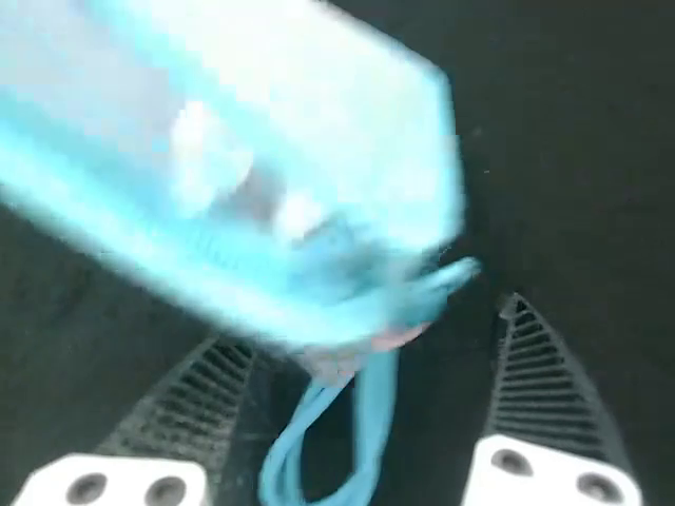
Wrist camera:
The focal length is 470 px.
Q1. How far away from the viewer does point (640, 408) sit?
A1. I'd estimate 19.3 centimetres.

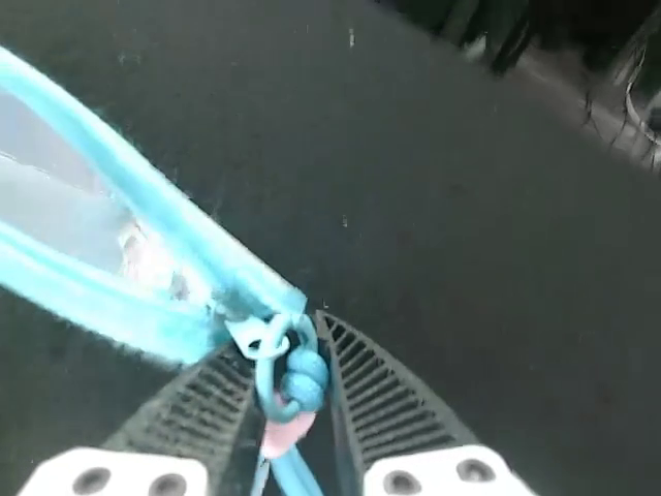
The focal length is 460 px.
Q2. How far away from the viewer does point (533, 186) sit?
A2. I'd estimate 34.4 centimetres.

